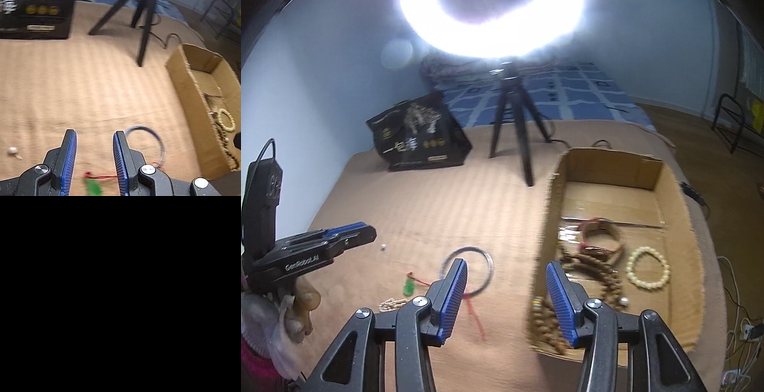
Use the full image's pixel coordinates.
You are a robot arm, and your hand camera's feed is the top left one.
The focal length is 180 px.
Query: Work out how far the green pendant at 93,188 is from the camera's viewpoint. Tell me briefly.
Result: Close to 19.3 centimeters.
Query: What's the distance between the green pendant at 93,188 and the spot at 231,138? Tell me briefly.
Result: Looks like 31.1 centimeters.
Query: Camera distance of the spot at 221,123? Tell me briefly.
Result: Approximately 33.7 centimeters.
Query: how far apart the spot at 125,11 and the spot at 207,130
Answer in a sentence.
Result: I get 37.9 centimeters.
